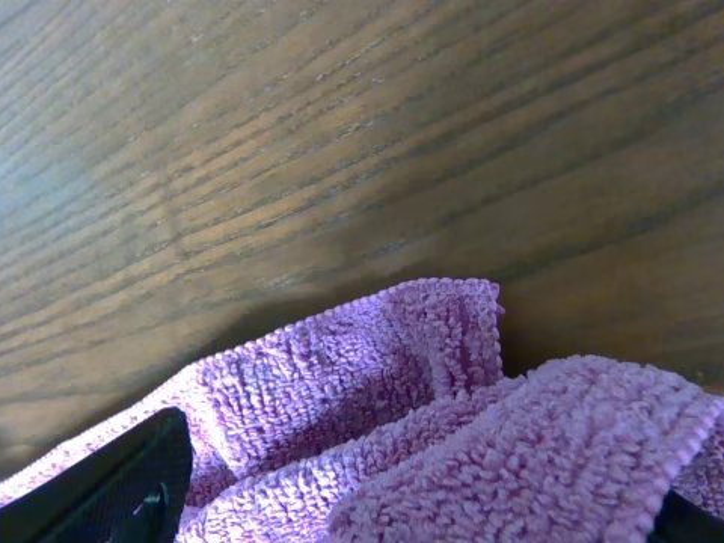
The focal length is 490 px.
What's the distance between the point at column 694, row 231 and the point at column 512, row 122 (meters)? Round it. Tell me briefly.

~0.04m

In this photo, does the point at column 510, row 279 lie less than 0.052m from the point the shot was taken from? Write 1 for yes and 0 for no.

0

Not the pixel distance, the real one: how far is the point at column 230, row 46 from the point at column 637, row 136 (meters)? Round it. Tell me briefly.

~0.11m

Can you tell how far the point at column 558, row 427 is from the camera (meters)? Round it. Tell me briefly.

I'd say 0.07m.

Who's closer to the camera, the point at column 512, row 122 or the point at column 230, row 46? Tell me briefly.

It looks like the point at column 512, row 122 is nearer.

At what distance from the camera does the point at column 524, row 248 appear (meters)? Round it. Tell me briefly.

I'd say 0.11m.

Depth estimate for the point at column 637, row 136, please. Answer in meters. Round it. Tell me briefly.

It's roughly 0.10m from the lens.

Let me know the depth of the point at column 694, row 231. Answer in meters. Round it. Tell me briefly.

It's about 0.10m away.

